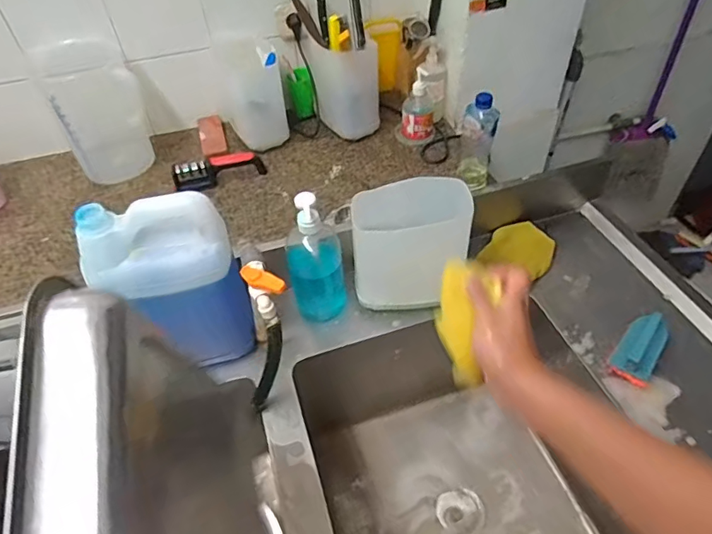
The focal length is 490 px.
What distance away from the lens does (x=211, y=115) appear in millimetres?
1278

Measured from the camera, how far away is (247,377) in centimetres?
81.6

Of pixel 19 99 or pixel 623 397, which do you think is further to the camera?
pixel 19 99

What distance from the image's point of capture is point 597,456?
43.0 cm

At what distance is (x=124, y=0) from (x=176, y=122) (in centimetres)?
29.2

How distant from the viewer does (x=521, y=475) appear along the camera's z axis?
95.9 centimetres

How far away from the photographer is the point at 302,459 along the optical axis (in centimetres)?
71.5

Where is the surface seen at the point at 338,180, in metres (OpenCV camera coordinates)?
(-0.041, -0.198, 1.120)

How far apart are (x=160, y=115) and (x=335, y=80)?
46.6 centimetres

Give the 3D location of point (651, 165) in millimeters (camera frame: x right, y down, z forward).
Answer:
(1053, -361, 1750)

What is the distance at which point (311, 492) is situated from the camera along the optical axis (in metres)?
0.686

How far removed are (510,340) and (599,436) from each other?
0.356 ft

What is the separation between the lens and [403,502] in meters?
0.936

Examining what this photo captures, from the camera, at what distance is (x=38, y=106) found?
3.754 feet

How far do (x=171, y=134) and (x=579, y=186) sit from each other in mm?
989

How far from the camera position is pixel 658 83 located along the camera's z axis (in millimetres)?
1546

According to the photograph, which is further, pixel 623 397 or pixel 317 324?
pixel 317 324

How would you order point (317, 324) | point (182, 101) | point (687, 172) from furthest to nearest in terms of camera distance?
1. point (687, 172)
2. point (182, 101)
3. point (317, 324)

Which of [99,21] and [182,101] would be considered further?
[182,101]

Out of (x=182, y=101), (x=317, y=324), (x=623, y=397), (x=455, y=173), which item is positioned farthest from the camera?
(x=182, y=101)

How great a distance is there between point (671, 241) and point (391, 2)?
5.078 ft

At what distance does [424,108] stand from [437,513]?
869mm

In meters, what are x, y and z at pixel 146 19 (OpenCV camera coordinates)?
(-0.469, -0.554, 1.091)
